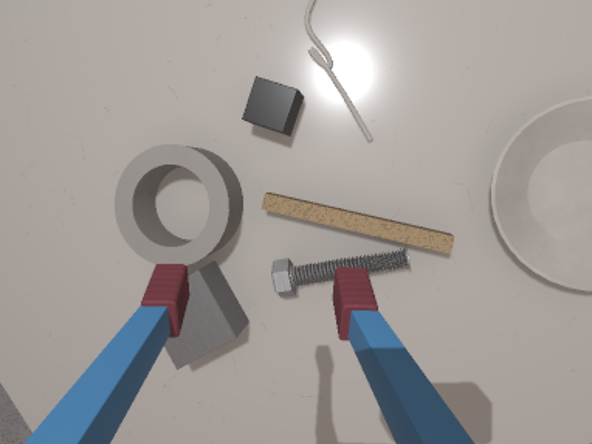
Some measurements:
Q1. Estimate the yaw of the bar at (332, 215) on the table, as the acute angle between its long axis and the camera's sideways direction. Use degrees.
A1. 12

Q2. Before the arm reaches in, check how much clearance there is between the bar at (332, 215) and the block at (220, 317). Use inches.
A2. 3

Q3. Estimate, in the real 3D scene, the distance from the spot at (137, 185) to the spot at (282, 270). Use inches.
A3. 6

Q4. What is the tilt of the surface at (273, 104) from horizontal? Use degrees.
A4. 0

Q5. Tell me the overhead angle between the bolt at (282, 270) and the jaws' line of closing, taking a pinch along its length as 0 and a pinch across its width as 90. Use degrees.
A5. 13

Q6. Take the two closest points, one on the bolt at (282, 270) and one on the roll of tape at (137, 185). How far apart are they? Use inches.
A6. 2

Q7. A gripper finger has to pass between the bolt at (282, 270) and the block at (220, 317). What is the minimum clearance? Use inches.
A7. 2

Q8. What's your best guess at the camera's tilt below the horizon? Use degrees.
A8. 79

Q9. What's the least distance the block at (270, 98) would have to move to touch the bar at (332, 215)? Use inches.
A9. 2

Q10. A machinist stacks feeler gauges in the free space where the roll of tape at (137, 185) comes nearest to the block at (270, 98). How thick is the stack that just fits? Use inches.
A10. 2

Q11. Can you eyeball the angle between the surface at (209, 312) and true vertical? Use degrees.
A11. 89

